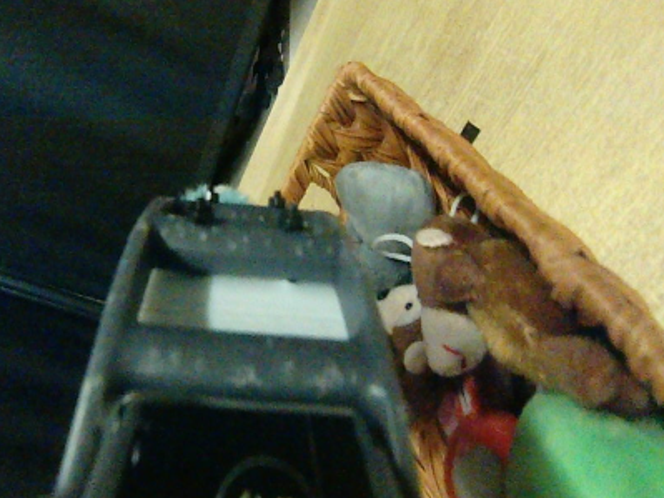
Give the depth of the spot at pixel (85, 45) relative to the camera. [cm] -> 49.9 cm
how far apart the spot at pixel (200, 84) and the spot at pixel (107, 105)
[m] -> 0.123 m
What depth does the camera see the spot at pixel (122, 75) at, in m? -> 0.532 m
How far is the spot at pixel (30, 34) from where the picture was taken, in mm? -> 467 mm
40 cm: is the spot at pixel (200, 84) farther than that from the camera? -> Yes
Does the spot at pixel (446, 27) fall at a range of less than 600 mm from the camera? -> Yes
